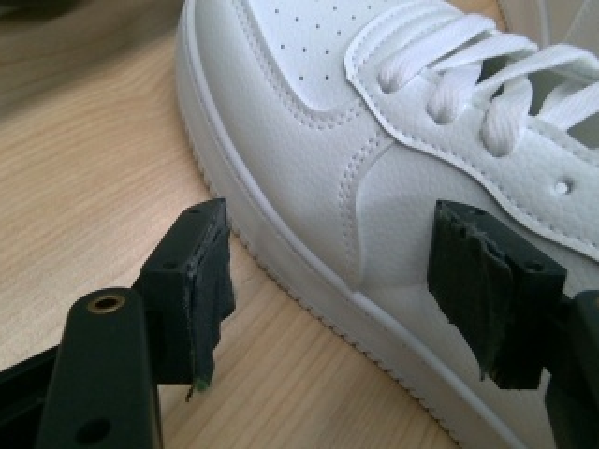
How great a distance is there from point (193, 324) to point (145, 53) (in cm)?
14.2

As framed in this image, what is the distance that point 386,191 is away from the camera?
11.1 centimetres

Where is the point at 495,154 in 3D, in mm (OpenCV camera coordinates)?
(46, -17, 97)

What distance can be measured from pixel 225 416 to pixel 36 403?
0.249 ft

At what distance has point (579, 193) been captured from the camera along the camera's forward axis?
3.50 inches

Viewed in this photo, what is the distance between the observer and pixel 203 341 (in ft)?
0.26

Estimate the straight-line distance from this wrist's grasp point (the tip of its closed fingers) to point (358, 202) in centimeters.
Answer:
1.2

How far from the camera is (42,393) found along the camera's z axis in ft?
0.21

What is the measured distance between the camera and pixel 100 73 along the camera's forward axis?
162 mm

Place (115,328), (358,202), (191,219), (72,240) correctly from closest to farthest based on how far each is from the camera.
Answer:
(115,328), (191,219), (358,202), (72,240)

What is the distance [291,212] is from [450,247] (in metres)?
0.05

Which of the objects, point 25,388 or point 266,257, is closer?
point 25,388

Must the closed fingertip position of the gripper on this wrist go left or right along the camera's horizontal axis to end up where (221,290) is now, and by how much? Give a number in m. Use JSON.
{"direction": "left", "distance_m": 0.025}

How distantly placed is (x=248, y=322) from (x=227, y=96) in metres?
0.08

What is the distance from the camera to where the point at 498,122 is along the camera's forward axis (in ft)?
0.32

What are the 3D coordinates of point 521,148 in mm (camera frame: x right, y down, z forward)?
(52, -18, 95)

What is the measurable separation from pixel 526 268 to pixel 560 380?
19mm

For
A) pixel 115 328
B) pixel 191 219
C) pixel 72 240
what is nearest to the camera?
pixel 115 328

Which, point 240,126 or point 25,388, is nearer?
point 25,388

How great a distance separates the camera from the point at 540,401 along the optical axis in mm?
90

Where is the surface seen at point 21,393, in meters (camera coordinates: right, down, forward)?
(-0.044, 0.027, 0.062)

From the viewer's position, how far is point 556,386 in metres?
0.07

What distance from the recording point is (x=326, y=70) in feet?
0.39

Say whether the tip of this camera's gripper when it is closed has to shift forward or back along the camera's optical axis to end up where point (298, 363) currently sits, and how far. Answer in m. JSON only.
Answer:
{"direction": "forward", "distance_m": 0.030}

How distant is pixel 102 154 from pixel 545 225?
14.3 centimetres

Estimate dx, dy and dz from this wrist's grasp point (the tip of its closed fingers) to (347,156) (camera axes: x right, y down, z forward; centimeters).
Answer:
(0.6, -2.1, 0.1)

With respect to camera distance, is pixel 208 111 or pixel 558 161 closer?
pixel 558 161
